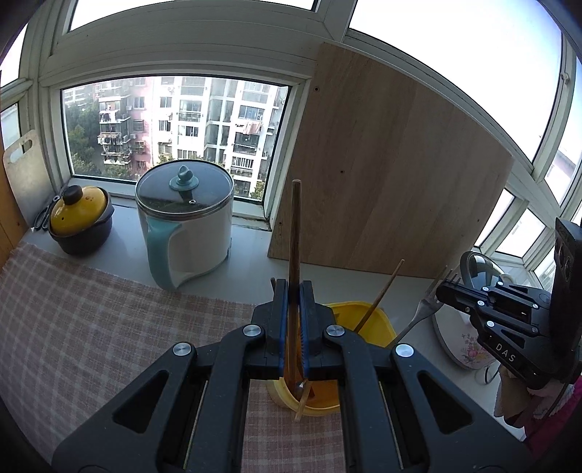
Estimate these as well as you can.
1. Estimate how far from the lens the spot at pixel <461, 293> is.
roughly 6.0 inches
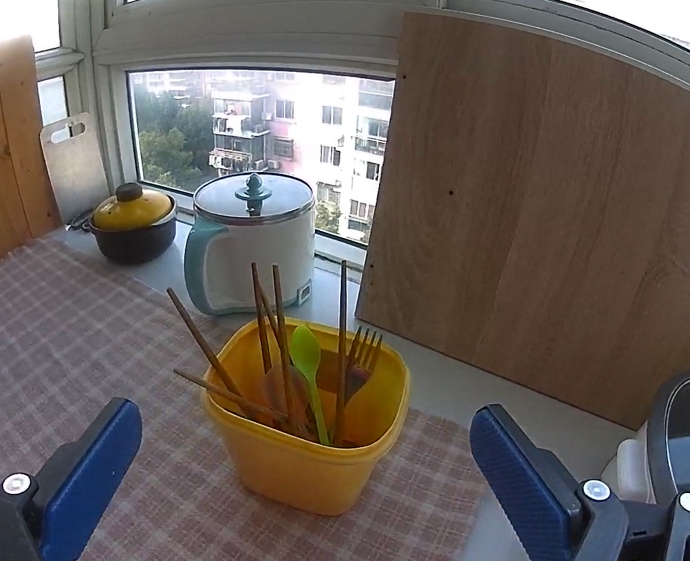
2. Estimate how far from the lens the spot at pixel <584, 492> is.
roughly 2.6 inches
